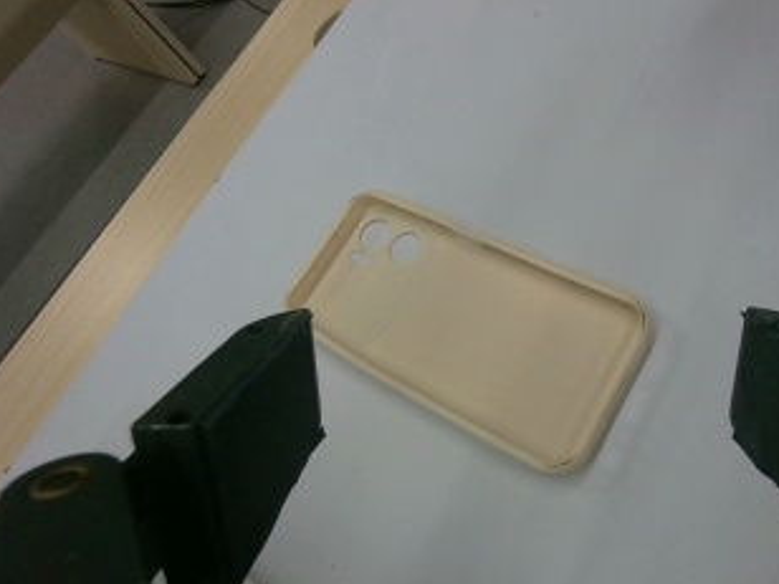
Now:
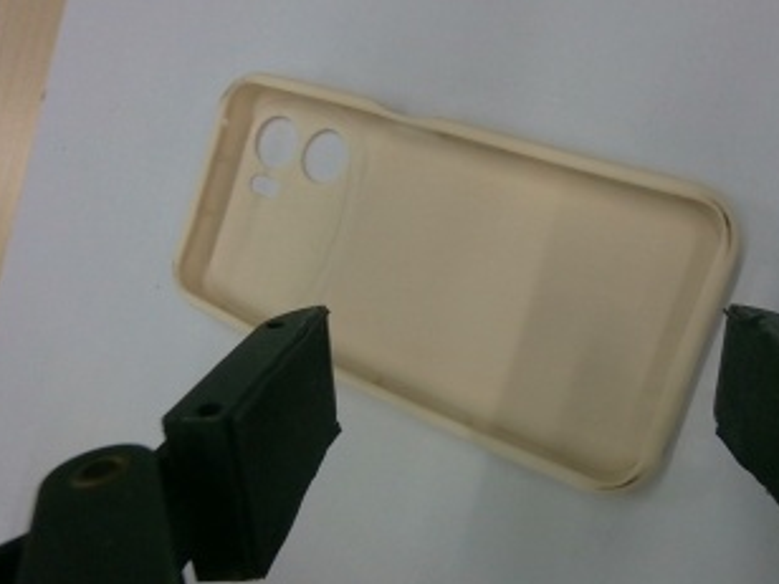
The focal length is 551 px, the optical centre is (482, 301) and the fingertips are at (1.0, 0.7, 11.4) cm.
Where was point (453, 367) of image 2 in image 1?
[463, 383]
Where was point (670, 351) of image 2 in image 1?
[601, 393]
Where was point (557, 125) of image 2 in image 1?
[554, 251]
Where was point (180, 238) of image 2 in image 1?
[294, 281]
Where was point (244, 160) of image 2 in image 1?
[349, 241]
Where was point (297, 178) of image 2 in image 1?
[383, 257]
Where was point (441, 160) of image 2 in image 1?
[480, 261]
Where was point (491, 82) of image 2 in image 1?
[520, 222]
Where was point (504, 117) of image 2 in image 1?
[524, 242]
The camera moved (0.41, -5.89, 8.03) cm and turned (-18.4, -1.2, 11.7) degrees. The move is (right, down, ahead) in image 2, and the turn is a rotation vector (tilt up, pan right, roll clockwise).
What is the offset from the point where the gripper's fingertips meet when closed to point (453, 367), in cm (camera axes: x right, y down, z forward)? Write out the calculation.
In image 1: (463, 383)
Lens distortion: small
Without the rotation = (463, 383) rotated by (18.4, 1.2, -11.7) degrees = (473, 207)
Disparity in y = 207 - 367 = -160 px
Pixels from centre = 207 - 301 = -94 px
Depth = (focal length · move down - pixels from centre · move ahead) / disparity = (551 · (-5.89) - (-94) · 8.03) / (-160) = (-3245.39 - (-754.82)) / (-160) = -2490.57 / (-160) = 15.6 cm
Right of the camera = (x - centre x) · depth / focal length = (453 - 482) · 15.6 / 551 = -0.8 cm
Down from the camera = (y - centre y) · depth / focal length = (367 - 301) · 15.6 / 551 = 1.9 cm
Offset = (right, down, depth) - fingertips = (-0.8, 1.9, 15.6) - (1.0, 0.7, 11.4) = (-1.8, 1.2, 4.2) cm
Is that point where the fingertips would close? no
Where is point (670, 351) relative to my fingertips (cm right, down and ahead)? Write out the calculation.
In image 1: (601, 393)
Lens distortion: small
Without the rotation = (601, 393) rotated by (18.4, 1.2, -11.7) degrees = (612, 188)
Disparity in y = 188 - 351 = -163 px
Pixels from centre = 188 - 301 = -113 px
Depth = (focal length · move down - pixels from centre · move ahead) / disparity = (551 · (-5.89) - (-113) · 8.03) / (-163) = (-3245.39 - (-907.39)) / (-163) = -2338 / (-163) = 14.3 cm
Right of the camera = (x - centre x) · depth / focal length = (670 - 482) · 14.3 / 551 = 4.9 cm
Down from the camera = (y - centre y) · depth / focal length = (351 - 301) · 14.3 / 551 = 1.3 cm
Offset = (right, down, depth) - fingertips = (4.9, 1.3, 14.3) - (1.0, 0.7, 11.4) = (3.9, 0.6, 2.9) cm
Is that point where the fingertips would close? no
